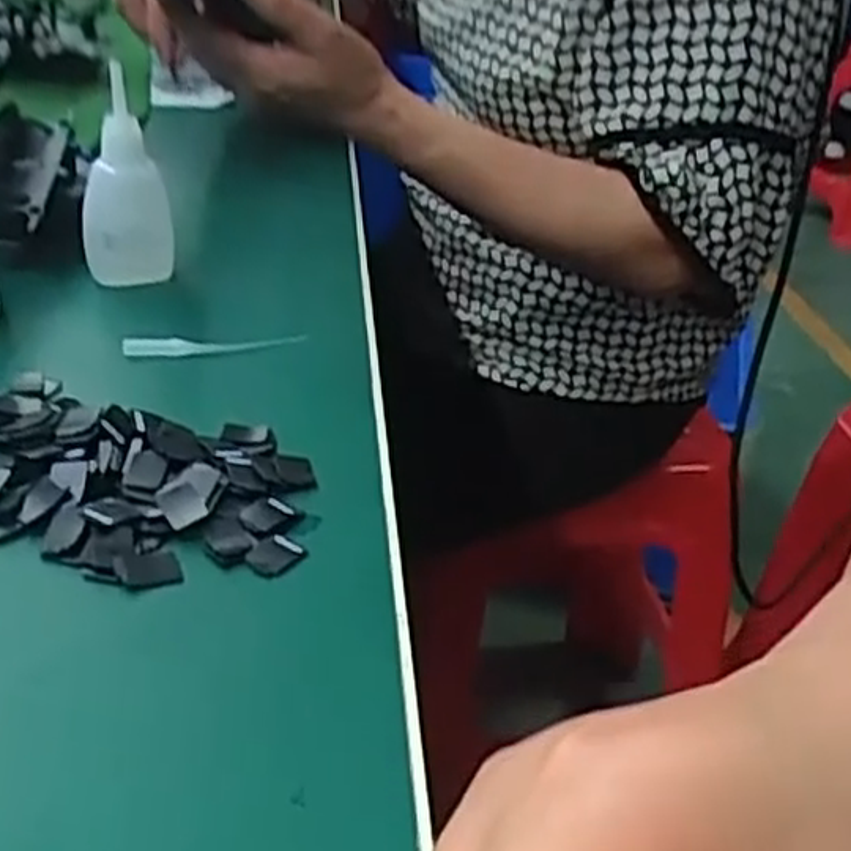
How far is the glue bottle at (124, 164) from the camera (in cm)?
44.8
